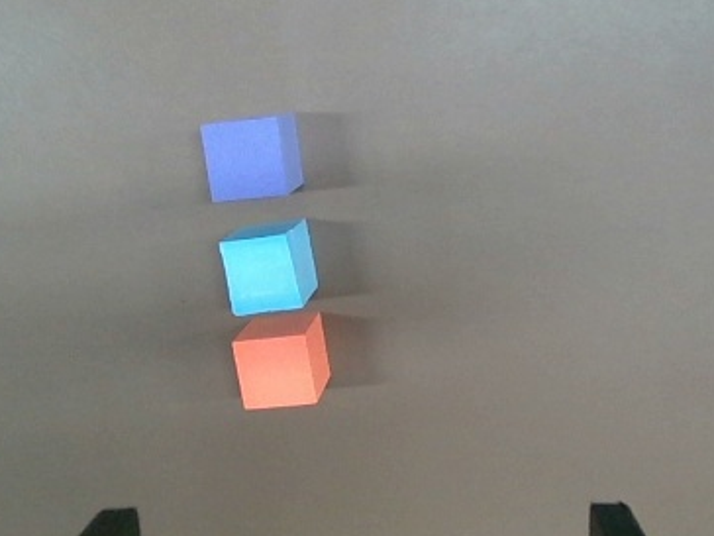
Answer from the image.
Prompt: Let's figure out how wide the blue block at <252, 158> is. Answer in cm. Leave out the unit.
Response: 7.0

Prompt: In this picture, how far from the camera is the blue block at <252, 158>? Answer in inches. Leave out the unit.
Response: 22.5

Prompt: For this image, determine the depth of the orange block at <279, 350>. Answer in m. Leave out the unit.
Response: 0.610

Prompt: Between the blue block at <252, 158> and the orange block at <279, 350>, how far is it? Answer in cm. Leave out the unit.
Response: 15.5

